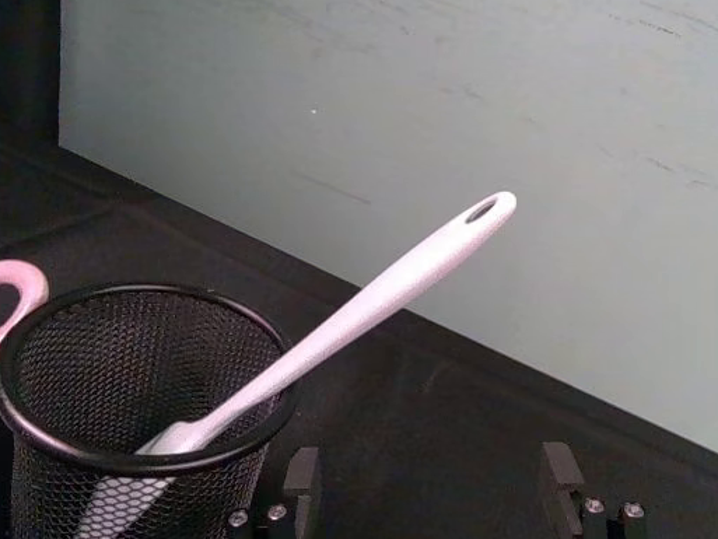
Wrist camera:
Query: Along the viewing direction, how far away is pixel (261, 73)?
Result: 740mm
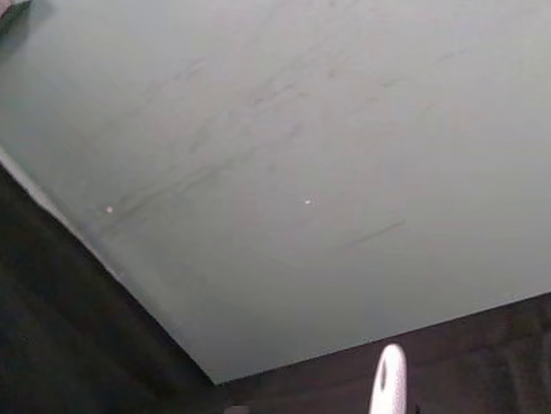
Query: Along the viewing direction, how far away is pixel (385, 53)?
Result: 632mm
